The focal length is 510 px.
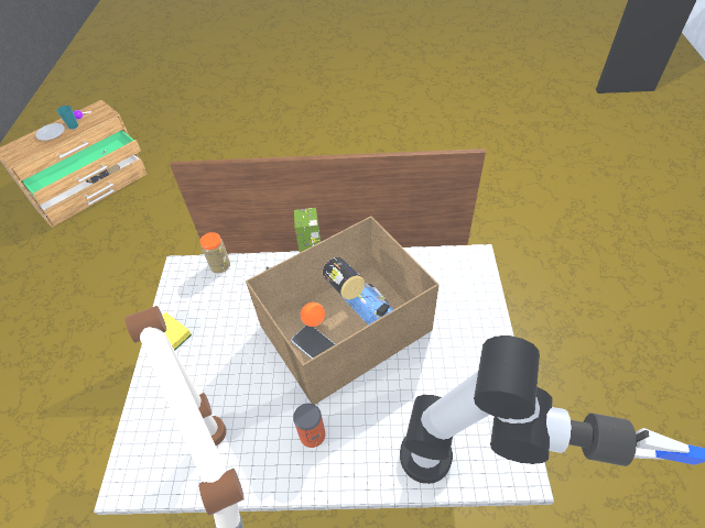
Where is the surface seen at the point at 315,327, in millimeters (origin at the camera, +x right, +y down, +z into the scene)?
(-107, 184, 1487)

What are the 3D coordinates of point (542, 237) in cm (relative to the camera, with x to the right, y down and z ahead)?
(102.5, -14.6, 276.0)

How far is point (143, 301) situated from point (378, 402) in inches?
67.13

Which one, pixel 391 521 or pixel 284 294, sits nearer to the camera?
pixel 284 294

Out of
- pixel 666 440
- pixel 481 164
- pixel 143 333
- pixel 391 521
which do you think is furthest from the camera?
pixel 391 521

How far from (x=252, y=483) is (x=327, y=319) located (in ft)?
1.596

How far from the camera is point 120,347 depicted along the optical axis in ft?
8.004

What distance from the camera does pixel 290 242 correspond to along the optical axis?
6.857ft

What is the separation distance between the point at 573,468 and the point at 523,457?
53.27 inches

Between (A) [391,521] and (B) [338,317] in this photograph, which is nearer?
(B) [338,317]

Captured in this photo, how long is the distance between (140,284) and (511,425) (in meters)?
2.293

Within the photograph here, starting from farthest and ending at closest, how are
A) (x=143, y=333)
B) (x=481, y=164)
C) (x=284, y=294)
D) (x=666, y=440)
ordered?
(x=481, y=164) > (x=284, y=294) > (x=143, y=333) > (x=666, y=440)

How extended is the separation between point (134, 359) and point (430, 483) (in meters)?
1.696

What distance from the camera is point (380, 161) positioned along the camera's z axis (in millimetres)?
1767

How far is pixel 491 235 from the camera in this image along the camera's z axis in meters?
2.781

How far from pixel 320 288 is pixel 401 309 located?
0.355 meters

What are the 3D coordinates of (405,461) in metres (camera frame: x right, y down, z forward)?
(0.126, 0.465, 1.203)

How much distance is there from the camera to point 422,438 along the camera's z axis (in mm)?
1033

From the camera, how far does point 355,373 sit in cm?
135.6

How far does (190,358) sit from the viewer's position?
1444mm

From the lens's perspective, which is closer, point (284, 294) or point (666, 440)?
point (666, 440)

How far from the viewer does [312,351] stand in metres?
1.427

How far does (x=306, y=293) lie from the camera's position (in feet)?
4.981
